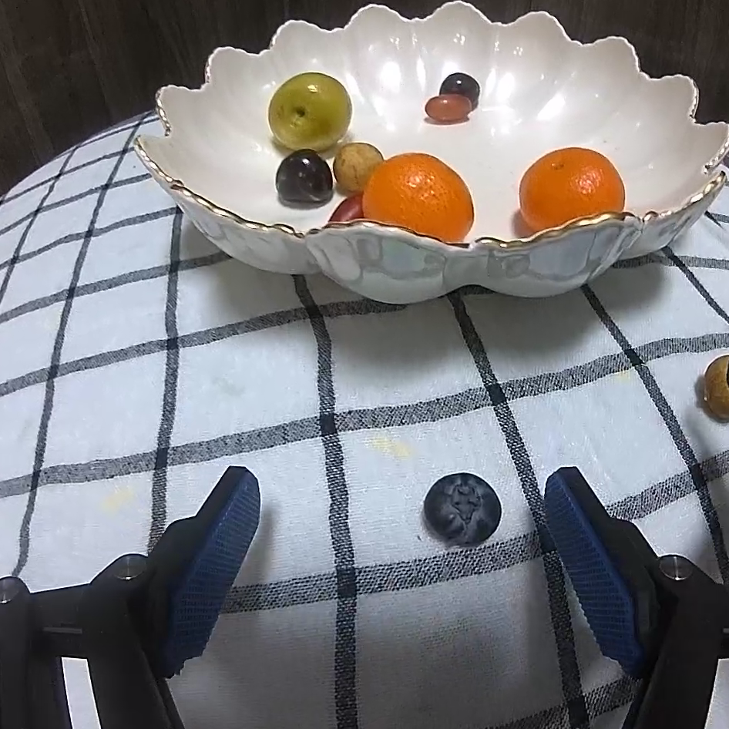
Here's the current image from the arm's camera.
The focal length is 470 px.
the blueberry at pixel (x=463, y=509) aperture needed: 0.021m
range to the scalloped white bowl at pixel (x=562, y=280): 0.145m
